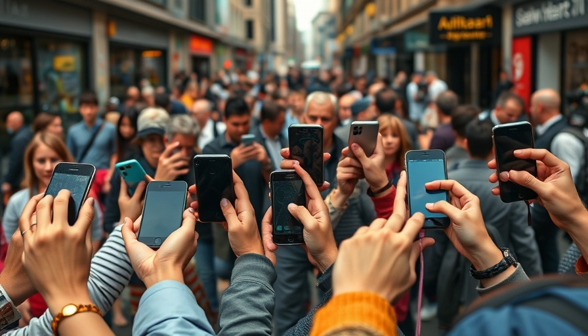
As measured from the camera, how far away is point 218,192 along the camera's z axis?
2234 millimetres

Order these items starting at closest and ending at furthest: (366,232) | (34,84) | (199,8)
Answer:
(366,232), (34,84), (199,8)

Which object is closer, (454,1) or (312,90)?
(312,90)

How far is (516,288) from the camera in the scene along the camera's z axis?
42.3 inches

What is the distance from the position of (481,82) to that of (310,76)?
1875 cm

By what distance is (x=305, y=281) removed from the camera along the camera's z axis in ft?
15.4

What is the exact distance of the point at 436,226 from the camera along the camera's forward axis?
2031 mm

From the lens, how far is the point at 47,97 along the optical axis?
44.1ft

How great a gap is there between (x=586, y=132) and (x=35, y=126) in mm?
5950

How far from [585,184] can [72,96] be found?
12.2 metres

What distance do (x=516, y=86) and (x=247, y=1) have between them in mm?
65712

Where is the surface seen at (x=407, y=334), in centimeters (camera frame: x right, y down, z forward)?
(83, 122, 475)

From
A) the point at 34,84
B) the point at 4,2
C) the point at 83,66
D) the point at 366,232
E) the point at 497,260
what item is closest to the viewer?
the point at 366,232

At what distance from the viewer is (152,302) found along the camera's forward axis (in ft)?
5.44

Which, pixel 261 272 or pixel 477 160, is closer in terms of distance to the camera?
pixel 261 272

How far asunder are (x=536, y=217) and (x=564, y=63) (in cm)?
811

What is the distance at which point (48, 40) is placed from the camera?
13.6 meters

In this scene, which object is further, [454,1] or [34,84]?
[454,1]

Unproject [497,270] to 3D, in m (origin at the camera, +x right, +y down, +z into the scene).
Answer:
(0.61, 0.30, 1.92)

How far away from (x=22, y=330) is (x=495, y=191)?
1.67m

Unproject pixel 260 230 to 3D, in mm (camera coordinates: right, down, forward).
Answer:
(-256, 469, 4902)

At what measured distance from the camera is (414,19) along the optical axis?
2511 centimetres

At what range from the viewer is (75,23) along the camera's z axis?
1488 centimetres
